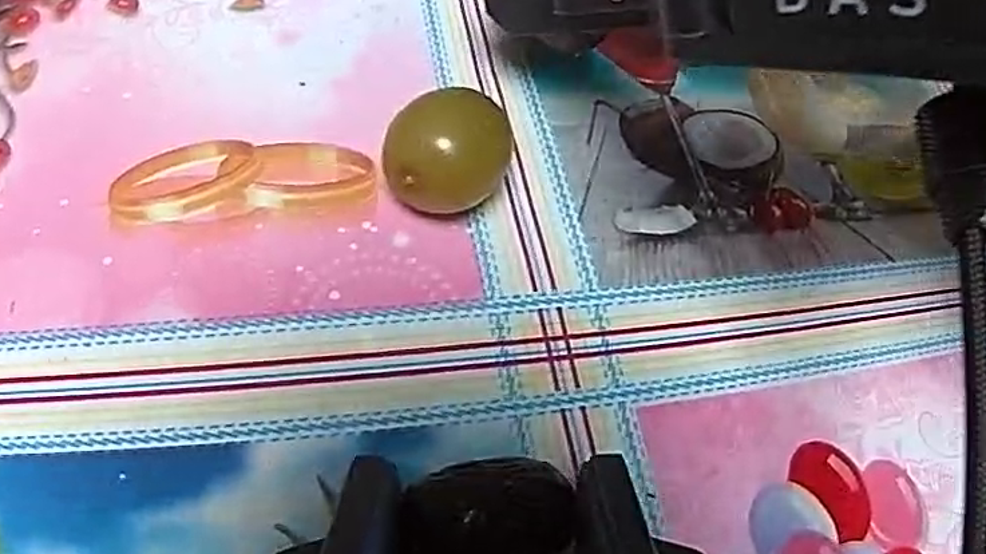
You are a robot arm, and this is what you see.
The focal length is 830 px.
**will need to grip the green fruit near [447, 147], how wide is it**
Approximately 2.5 centimetres.

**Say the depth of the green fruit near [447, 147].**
Approximately 15.0 centimetres.

